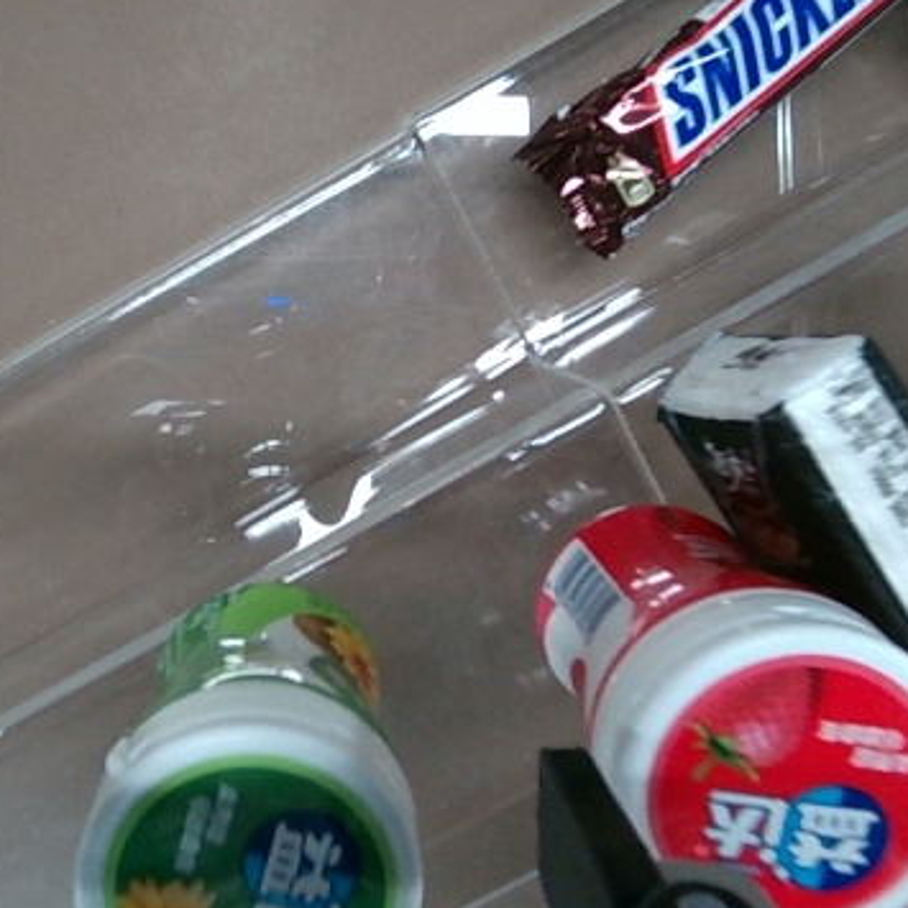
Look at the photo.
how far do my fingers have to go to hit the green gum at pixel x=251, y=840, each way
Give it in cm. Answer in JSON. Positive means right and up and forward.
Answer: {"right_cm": -0.1, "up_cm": -1.0, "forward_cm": -0.6}
